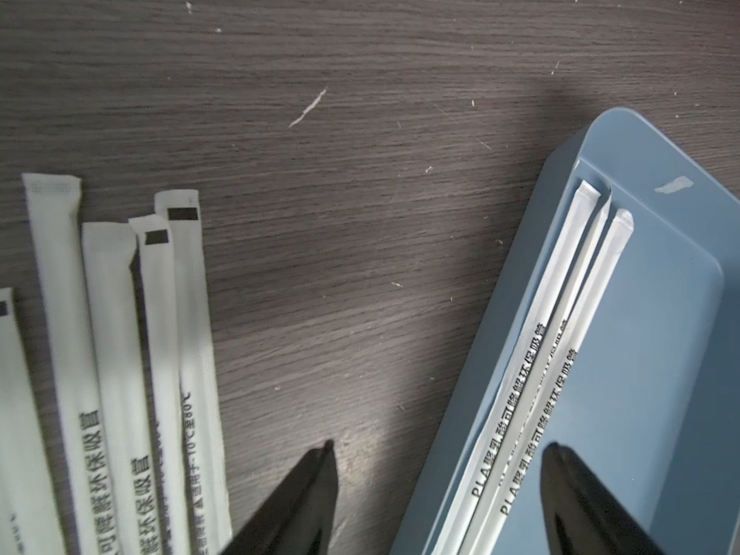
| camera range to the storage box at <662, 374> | 20.8 centimetres. |
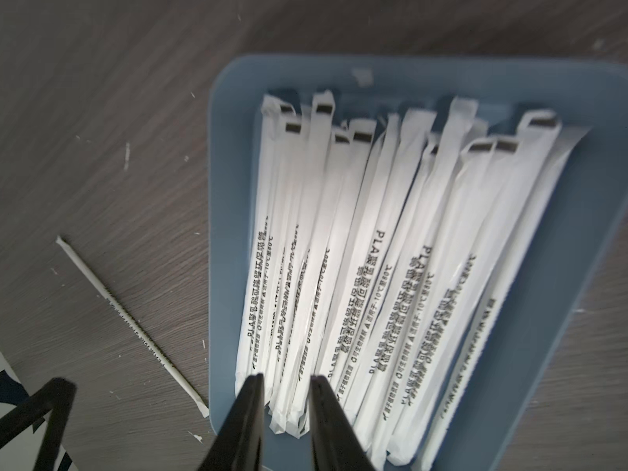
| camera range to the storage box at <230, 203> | 16.4 centimetres. |
